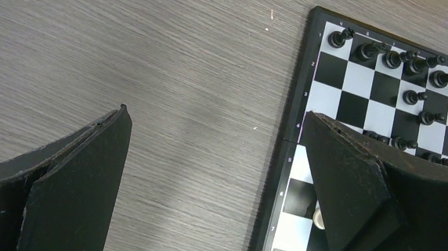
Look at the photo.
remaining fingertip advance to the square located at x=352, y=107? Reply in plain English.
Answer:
The gripper's remaining advance to be level with the square located at x=352, y=107 is 92 millimeters.
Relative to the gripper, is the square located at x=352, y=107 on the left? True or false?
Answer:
false
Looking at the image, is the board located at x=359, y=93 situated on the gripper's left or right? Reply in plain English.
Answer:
From the hand's current position, the board located at x=359, y=93 is to the right.
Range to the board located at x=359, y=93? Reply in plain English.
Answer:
The board located at x=359, y=93 appears at a camera distance of 307 millimeters.
